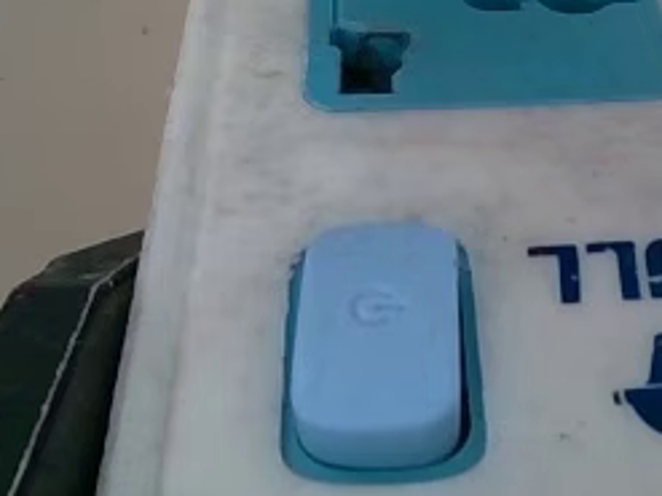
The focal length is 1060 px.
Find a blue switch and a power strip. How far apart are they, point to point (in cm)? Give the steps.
Blue switch: pixel (376, 336), depth ≈ 6.7 cm
Power strip: pixel (537, 403), depth ≈ 6.8 cm
Difference across the image ≈ 1.1 cm
Depth difference = 6.8 − 6.7 = 0.1 cm
Total distance = √(difference across the image² + depth difference²) = √(1.1² + 0.1²) = 1.1 cm
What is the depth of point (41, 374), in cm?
7.0
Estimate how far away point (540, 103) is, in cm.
8.6
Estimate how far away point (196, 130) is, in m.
0.085
